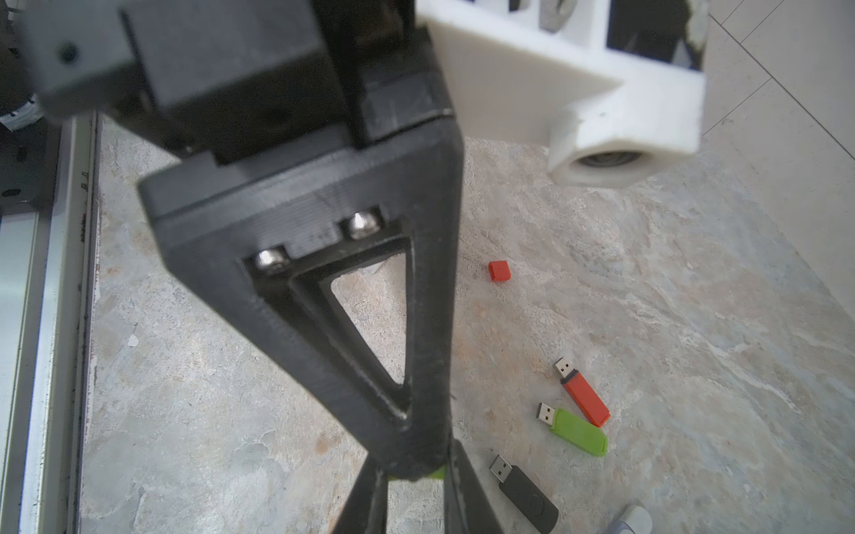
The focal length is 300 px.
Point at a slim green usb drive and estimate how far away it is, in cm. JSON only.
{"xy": [568, 427], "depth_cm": 23.2}
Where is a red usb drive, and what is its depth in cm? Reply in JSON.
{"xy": [574, 382], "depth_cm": 24.7}
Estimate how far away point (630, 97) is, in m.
0.067
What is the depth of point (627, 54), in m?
0.067
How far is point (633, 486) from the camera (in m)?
0.232
